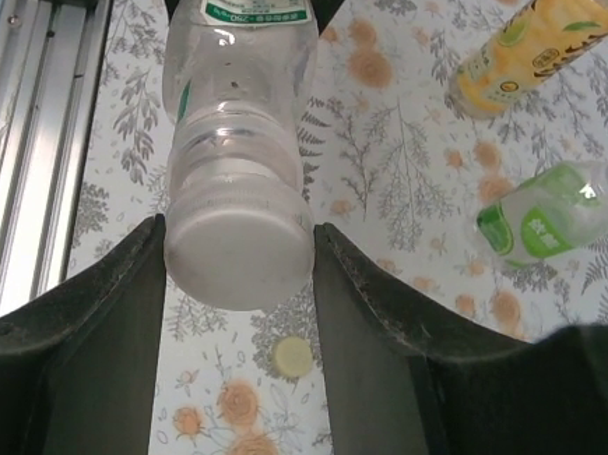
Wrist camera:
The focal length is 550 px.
To fit around the white cap at pixel [239, 229], the fingers should spread 3.7cm.
The yellowish cap at pixel [292, 355] is roughly 3.1cm across.
From where the picture was taken, the white cap at pixel [239, 229] is about 13.2cm away.
The depth of the yellowish cap at pixel [292, 355] is 42.3cm.
distance from the white cap at pixel [239, 229] to the yellowish cap at pixel [292, 355] is roughly 32.1cm
